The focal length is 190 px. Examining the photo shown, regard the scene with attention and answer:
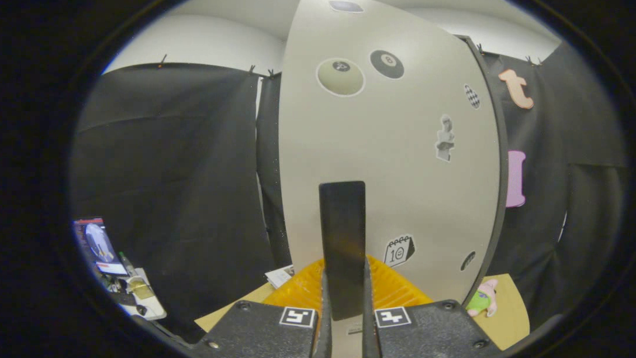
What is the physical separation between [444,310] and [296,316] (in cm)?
6.7

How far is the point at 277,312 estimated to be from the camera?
6.3cm

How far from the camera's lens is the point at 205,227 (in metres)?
0.813

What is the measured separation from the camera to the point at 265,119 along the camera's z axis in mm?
1111

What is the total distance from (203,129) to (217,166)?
243mm

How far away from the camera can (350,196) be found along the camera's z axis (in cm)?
12.1

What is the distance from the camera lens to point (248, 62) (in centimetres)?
130.6

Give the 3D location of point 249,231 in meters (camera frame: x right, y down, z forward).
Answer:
(-0.405, 0.342, 0.997)

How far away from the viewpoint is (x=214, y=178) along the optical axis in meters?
0.877

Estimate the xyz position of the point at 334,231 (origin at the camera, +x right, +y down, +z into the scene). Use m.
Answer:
(0.010, 0.040, 0.119)

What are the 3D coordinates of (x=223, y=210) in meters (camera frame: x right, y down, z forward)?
(-0.511, 0.186, 0.898)

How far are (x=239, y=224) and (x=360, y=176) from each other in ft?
3.216

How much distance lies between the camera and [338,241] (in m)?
0.120

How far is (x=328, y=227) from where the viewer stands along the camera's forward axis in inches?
4.65

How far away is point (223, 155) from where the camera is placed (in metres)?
0.915

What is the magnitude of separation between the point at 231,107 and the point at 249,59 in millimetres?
885
